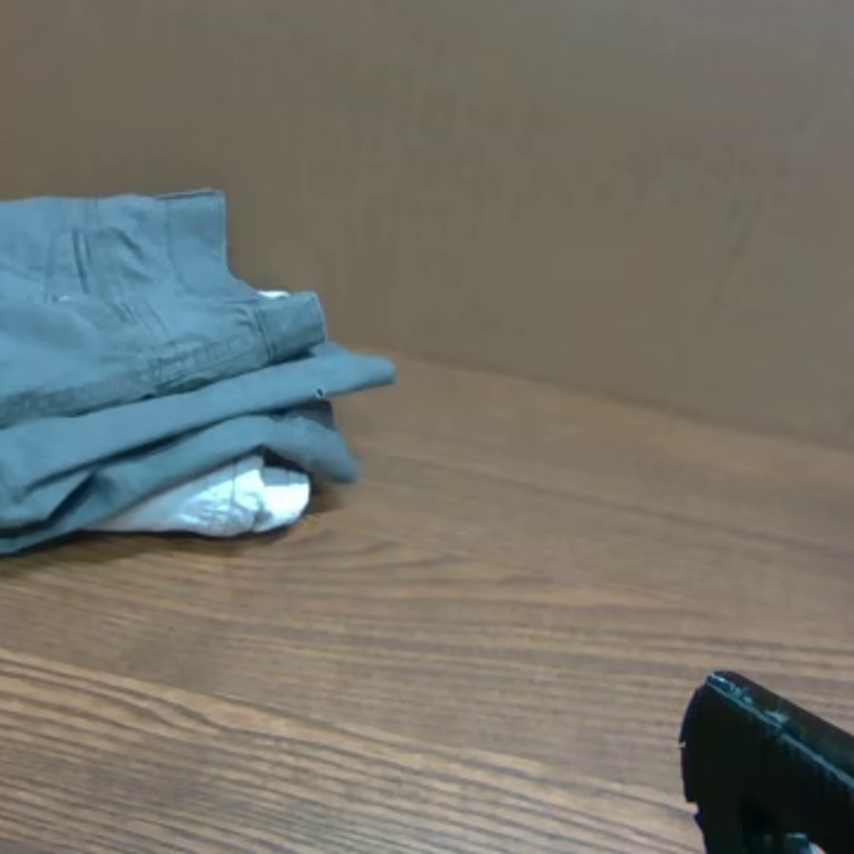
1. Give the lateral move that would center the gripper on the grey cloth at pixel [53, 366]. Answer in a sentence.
The left/right gap between the gripper fingers and the grey cloth measures 5 inches left.
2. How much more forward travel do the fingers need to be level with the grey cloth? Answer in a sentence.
Looking down the gripper's axis, the fingertips are behind the grey cloth by 11 inches.
